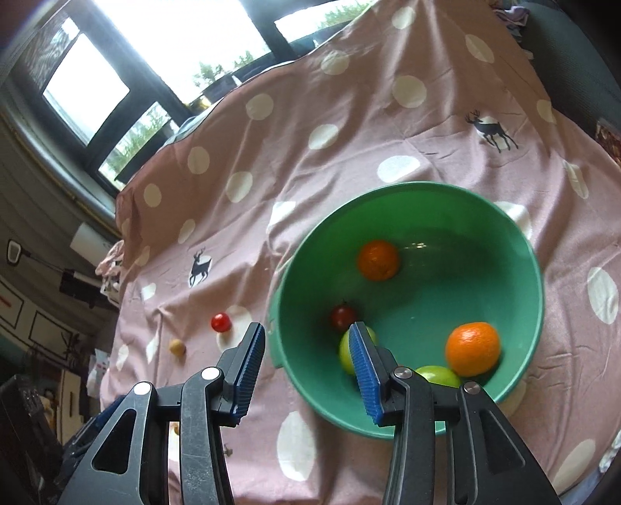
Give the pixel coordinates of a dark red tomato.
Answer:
(342,317)

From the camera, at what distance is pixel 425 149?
0.318 metres

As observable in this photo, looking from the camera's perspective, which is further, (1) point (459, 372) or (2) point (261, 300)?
(2) point (261, 300)

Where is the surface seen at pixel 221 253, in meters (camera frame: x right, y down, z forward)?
(-0.162, -0.025, 0.419)

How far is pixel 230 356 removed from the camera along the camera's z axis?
9.1 centimetres

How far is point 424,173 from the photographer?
0.939ft

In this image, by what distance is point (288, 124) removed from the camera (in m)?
0.442

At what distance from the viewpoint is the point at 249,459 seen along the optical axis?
0.641 feet

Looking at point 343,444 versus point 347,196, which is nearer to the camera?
point 343,444

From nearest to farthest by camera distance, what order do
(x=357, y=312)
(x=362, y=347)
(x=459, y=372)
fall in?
(x=362, y=347)
(x=459, y=372)
(x=357, y=312)

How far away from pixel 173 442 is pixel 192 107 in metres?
1.344

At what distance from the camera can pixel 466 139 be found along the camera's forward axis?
29.2 centimetres

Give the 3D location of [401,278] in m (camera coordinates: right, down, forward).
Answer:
(0.095, 0.012, 0.234)

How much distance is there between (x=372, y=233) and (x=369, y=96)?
13.40 inches

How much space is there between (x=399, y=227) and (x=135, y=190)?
719mm

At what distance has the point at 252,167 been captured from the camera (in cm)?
46.6

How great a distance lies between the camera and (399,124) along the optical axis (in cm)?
35.9

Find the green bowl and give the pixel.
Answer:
(536,295)

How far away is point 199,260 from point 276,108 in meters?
0.368
